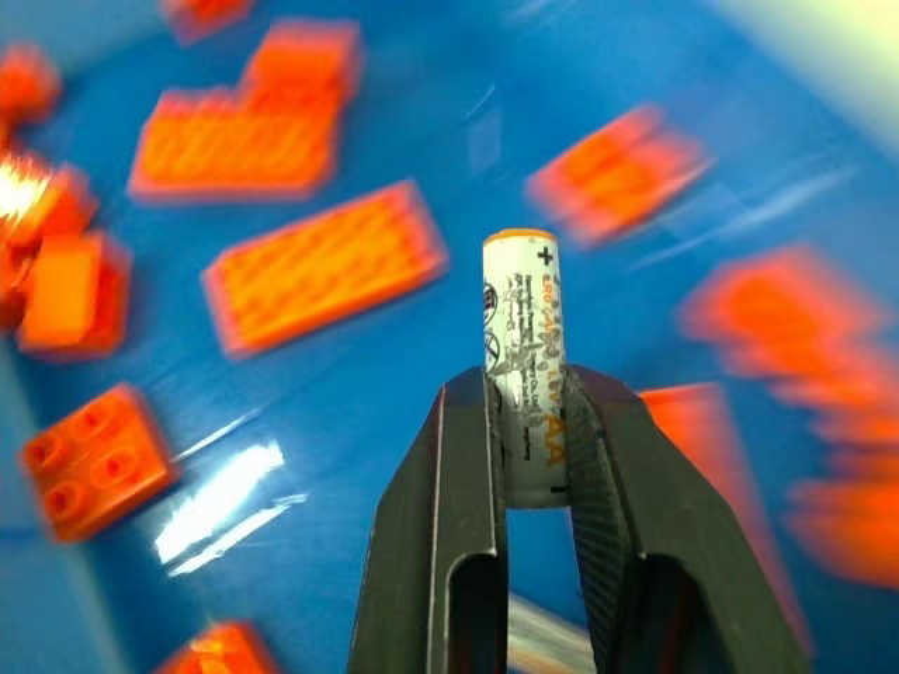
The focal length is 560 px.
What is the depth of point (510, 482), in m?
0.089
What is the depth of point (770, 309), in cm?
15.5
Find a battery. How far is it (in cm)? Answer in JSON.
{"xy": [523, 298], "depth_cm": 9.7}
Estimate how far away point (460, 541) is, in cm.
6.1
